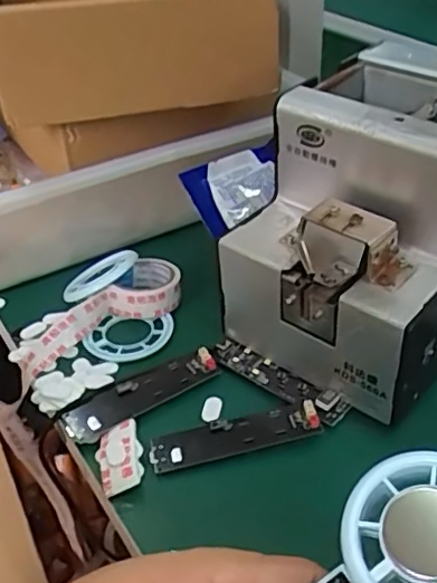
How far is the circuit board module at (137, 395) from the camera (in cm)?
38.0
